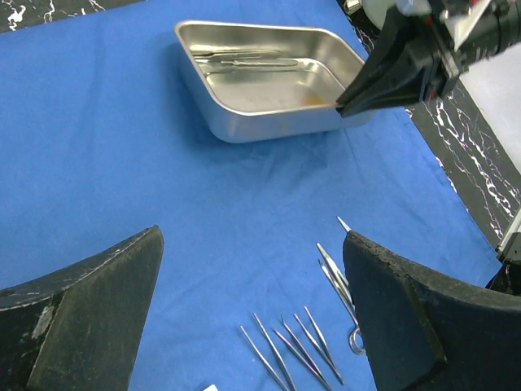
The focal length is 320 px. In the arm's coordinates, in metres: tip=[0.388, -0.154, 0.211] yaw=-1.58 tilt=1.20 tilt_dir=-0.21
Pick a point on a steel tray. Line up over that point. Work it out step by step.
Steel tray: at (269, 82)
Where the gripper would land: (166, 265)
Gap right in the image ~ 0.115 m
Gap up in the image ~ 0.243 m
Image right, in the arm's axes = (cos(yaw), sin(yaw)) = (cos(-1.58), sin(-1.58)) = (-0.009, -1.000)
Image up, in the arm's axes = (-sin(yaw), cos(yaw)) = (1.000, -0.009)
Move = gap right * image right + gap up * image up = 0.115 * (-0.009, -1.000) + 0.243 * (1.000, -0.009) = (0.242, -0.117) m
Target = tip + move = (0.388, -0.154) + (0.242, -0.117) = (0.630, -0.271) m
Length of the move = sqrt(0.242**2 + (-0.117)**2) = 0.269 m
Already lined up (within 0.02 m)? 0.269 >= 0.02, so no
